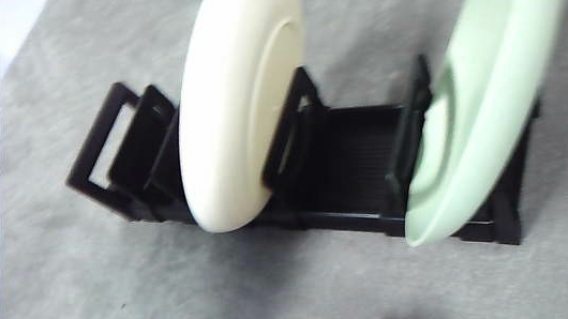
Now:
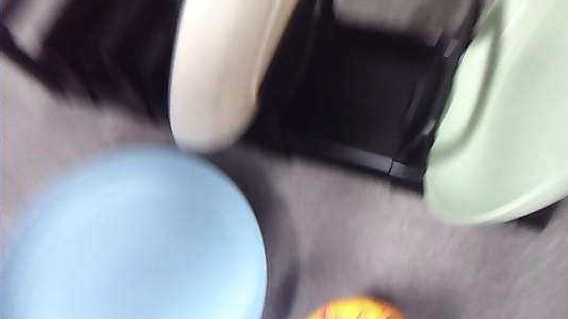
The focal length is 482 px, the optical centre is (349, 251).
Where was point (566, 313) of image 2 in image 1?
[553, 312]
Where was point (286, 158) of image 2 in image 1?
[303, 234]
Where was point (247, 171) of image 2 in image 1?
[273, 246]
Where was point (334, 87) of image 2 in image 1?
[332, 165]
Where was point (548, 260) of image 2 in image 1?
[529, 269]
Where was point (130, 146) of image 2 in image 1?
[185, 245]
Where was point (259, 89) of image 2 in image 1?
[260, 178]
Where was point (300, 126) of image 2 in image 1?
[307, 201]
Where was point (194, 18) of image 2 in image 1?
[189, 139]
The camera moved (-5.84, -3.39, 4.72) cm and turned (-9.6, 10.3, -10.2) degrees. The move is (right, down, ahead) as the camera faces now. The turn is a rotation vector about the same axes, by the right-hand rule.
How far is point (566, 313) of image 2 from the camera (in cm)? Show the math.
Same point in image 1: (553, 312)
Lens distortion: small
With the camera's turn undone = (553, 312) rotated by (9.6, -10.3, 10.2) degrees = (450, 255)
Shift in x = 450 - 566 = -116 px
Pixels from centre = 450 - 349 = 101 px
Depth = (focal length × move right - pixels from centre × move ahead) / shift = (482 × (-5.84) - 101 × 4.72) / (-116) = (-2814.88 - 476.72) / (-116) = -3291.6 / (-116) = 28.4 cm
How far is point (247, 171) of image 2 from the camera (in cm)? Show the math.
Same point in image 1: (273, 246)
Lens distortion: small
With the camera's turn undone = (273, 246) rotated by (9.6, -10.3, 10.2) degrees = (188, 140)
Shift in x = 188 - 247 = -59 px
Pixels from centre = 188 - 349 = -161 px
Depth = (focal length × move right - pixels from centre × move ahead) / shift = (482 × (-5.84) - (-161) × 4.72) / (-59) = (-2814.88 - (-759.92)) / (-59) = -2054.96 / (-59) = 34.8 cm
